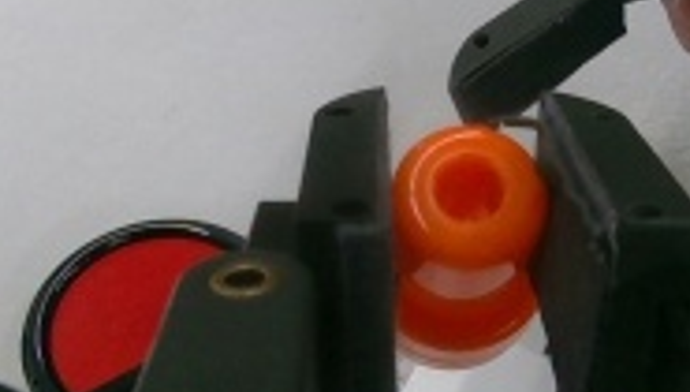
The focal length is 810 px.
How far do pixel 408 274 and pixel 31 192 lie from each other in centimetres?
17.8

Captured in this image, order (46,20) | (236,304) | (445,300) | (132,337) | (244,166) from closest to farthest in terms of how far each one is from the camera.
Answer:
1. (236,304)
2. (445,300)
3. (132,337)
4. (244,166)
5. (46,20)

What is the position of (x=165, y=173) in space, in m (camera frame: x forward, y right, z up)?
(0.260, -0.056, 0.007)

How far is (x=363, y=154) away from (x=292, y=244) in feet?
0.047

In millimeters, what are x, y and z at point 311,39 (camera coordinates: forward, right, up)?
(304, -12, 57)

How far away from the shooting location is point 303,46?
11.83 inches

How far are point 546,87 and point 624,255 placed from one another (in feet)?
0.304

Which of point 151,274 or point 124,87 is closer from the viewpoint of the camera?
point 151,274

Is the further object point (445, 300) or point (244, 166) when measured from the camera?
point (244, 166)

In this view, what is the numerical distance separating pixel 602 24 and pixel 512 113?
26 millimetres

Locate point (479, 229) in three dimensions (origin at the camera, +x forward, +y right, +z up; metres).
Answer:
(0.104, 0.018, -0.004)

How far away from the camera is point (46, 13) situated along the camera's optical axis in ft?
0.997

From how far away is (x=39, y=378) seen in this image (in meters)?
0.200

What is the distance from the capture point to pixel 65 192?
0.831ft

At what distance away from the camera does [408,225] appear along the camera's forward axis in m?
0.105

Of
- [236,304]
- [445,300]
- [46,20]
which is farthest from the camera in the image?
[46,20]

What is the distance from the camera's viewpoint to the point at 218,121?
27.5cm

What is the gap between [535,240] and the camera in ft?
0.348

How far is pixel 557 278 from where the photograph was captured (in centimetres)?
10.0

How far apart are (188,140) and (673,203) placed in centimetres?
20.4

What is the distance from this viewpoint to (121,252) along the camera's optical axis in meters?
0.226

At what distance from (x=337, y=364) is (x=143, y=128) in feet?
0.655
